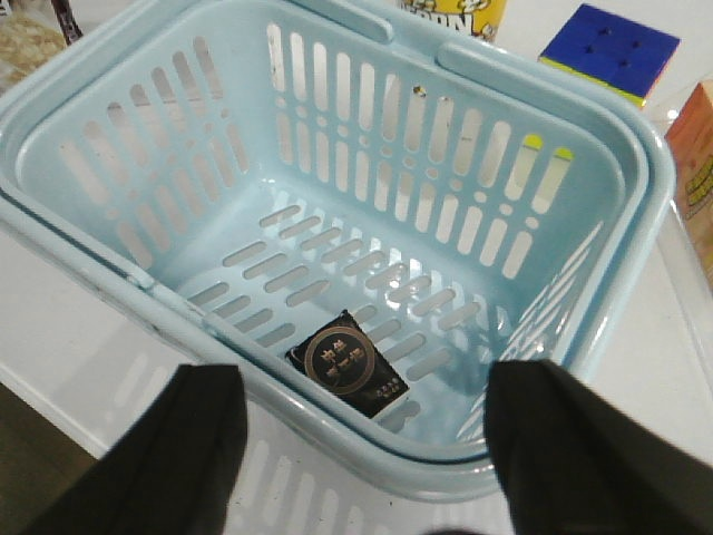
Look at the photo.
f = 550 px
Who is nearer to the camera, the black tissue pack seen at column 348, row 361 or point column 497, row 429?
point column 497, row 429

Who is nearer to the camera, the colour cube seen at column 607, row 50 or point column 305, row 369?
point column 305, row 369

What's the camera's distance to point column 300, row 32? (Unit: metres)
0.361

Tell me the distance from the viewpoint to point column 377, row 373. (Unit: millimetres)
367

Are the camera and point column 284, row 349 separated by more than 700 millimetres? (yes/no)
no

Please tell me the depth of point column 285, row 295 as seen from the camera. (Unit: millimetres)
432

